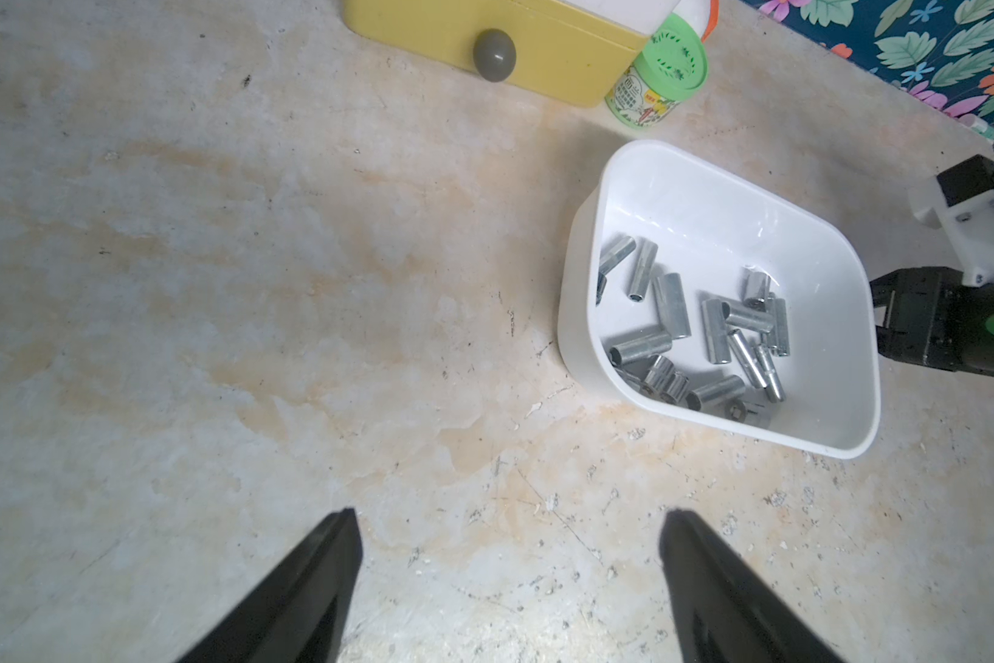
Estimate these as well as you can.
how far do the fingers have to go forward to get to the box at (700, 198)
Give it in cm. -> 24.6
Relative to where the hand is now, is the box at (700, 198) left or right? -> right
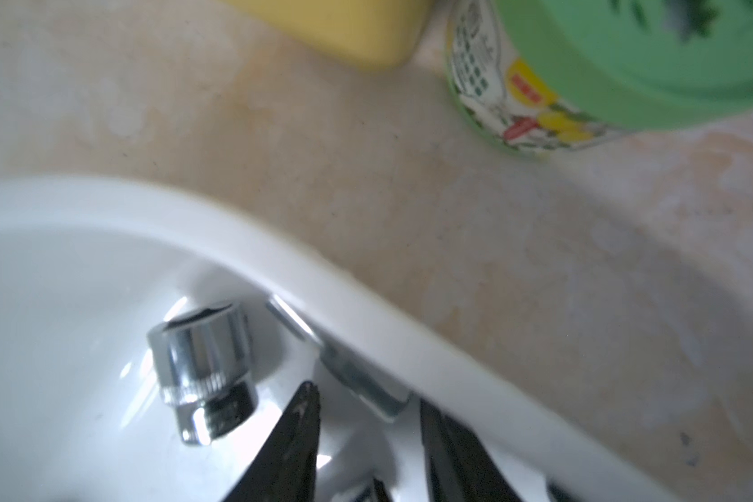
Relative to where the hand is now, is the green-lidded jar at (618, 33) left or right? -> right
